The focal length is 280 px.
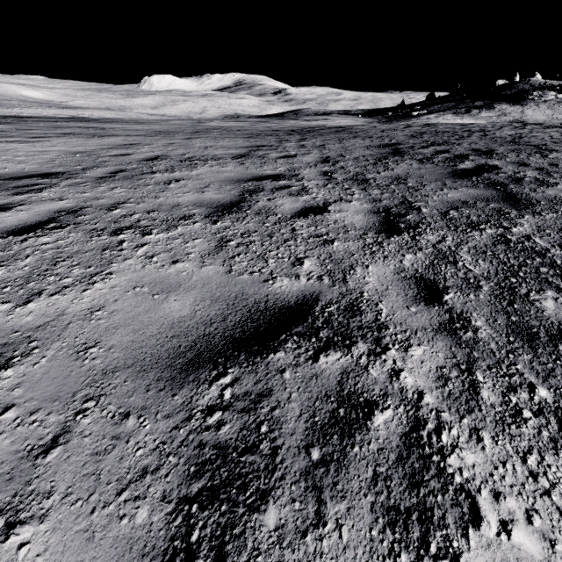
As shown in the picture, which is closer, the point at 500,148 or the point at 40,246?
the point at 40,246

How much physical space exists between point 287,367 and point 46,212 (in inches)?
151

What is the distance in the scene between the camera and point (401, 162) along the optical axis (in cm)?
645

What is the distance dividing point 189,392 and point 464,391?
1.47 m

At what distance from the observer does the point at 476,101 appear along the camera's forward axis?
39.0 metres

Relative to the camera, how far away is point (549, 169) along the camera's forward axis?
543 cm

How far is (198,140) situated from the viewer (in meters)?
9.70

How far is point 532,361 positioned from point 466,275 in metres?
0.99

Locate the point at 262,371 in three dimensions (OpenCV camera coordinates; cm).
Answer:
(-11, 51, 159)

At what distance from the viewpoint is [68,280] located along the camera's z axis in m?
2.29

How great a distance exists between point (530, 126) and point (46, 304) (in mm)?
24019

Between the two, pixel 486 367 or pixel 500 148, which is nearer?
pixel 486 367

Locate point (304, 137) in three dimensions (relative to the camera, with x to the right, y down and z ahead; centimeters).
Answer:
(93, -573, 1122)

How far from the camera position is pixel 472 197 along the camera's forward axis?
14.0 ft

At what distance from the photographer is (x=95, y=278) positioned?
7.61 feet

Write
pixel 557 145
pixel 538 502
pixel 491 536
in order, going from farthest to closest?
pixel 557 145, pixel 538 502, pixel 491 536

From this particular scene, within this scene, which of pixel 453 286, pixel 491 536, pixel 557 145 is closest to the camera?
pixel 491 536

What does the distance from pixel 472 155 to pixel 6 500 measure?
8.97 meters

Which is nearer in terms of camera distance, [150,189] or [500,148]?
[150,189]

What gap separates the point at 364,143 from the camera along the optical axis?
9.27m

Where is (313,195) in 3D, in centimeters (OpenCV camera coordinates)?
(51, -136, 445)

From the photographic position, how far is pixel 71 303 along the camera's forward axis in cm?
204

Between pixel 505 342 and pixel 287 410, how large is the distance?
1.52 m
